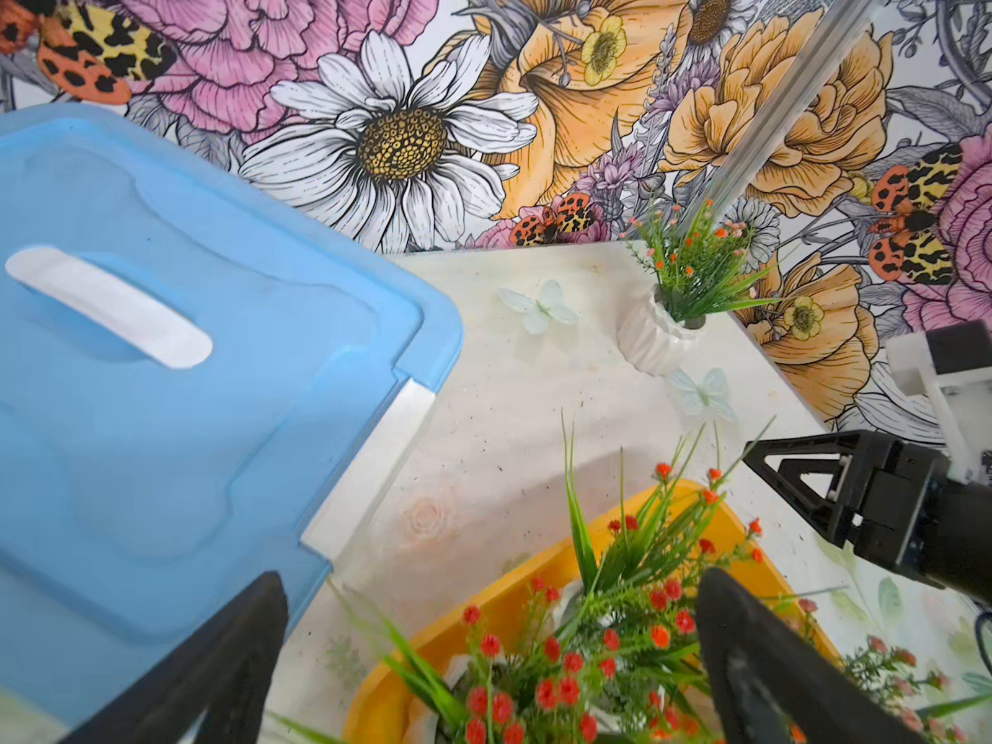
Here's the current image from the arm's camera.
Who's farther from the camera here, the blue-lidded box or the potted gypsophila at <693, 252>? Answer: potted gypsophila
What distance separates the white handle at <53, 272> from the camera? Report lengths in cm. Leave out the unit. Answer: 21.6
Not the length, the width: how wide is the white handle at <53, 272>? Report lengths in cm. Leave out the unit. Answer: 2.5
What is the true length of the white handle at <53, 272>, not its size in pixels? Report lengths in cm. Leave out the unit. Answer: 11.5
